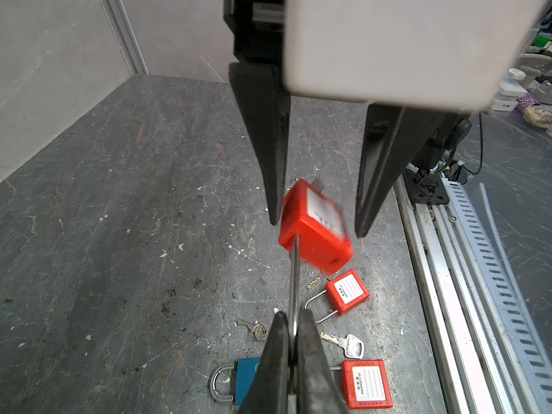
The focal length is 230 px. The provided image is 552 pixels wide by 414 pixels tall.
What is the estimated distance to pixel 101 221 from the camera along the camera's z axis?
395 millimetres

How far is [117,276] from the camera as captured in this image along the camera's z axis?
1.114ft

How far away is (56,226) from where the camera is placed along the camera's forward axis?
0.389 meters

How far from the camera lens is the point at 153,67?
744 mm

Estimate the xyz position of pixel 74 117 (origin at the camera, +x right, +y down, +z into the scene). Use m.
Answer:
(-0.460, -0.194, 0.566)

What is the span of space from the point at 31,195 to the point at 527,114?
1.109 metres

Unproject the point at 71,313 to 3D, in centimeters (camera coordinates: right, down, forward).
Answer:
(-24.9, 12.2, 31.3)

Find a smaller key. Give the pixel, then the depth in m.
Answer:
[257,329], 0.293 m

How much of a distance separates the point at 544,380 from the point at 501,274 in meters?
0.122

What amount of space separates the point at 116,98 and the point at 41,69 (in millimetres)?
139

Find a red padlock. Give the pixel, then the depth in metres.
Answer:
[314, 229], 0.117 metres

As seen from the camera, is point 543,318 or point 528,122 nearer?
point 543,318

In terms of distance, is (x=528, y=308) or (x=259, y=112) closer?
(x=259, y=112)

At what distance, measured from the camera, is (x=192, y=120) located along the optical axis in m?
0.566

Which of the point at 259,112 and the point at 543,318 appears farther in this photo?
the point at 543,318

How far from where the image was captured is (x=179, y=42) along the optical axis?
2.229 ft

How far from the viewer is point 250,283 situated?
0.330 metres

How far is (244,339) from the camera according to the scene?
290 millimetres

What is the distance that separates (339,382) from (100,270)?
338mm

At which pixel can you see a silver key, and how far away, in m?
(348, 346), 0.280 m
